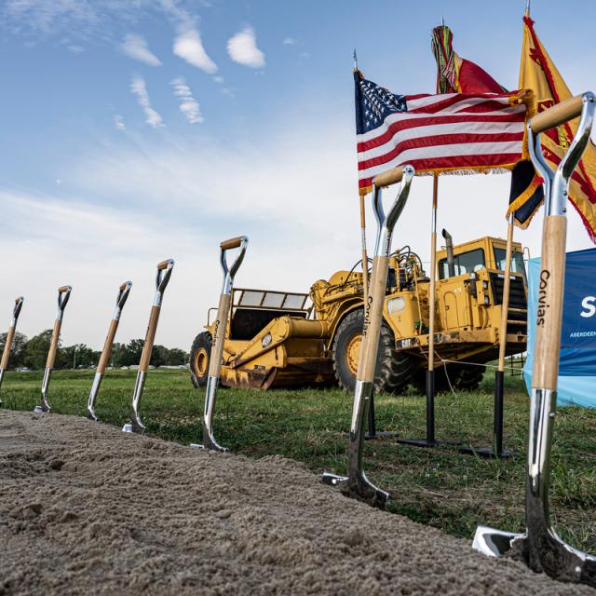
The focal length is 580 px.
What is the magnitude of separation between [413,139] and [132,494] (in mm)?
3787

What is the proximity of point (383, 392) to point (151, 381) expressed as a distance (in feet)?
26.3

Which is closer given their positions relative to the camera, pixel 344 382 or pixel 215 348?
pixel 215 348

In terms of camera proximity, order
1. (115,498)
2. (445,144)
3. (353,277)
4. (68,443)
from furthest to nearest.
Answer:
(353,277)
(445,144)
(68,443)
(115,498)

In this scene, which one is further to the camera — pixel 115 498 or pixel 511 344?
pixel 511 344

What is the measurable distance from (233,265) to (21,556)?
2.75 meters

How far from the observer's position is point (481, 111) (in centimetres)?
478

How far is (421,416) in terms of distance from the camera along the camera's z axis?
20.8 ft

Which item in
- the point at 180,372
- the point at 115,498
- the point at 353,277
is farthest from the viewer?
the point at 180,372

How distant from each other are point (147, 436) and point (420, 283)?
5.60 m

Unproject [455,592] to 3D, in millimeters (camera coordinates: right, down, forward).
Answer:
(385, 718, 1419)

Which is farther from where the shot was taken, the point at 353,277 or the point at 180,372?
the point at 180,372

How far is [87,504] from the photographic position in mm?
2186

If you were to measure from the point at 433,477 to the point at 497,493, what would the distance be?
1.40ft

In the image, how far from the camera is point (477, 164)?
15.8 feet

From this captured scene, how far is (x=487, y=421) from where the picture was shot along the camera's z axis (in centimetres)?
596

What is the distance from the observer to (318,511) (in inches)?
88.2

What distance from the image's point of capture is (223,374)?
1245cm

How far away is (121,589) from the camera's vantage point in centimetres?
149

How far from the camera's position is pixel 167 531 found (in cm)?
195

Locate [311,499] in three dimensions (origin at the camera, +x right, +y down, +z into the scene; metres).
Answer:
(0.06, 0.83, 2.41)

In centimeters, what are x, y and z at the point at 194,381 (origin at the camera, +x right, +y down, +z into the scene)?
(-233, 187, 1308)

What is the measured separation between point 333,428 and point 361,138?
8.87ft
